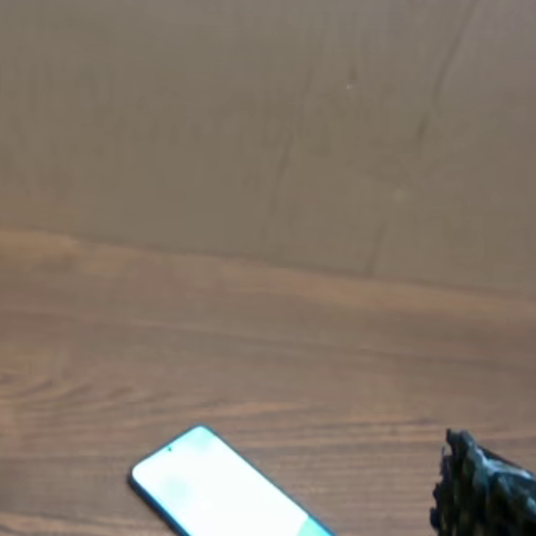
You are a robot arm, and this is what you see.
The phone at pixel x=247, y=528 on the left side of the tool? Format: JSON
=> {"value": false}
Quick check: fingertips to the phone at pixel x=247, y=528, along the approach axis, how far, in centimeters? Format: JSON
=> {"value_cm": 16.5}
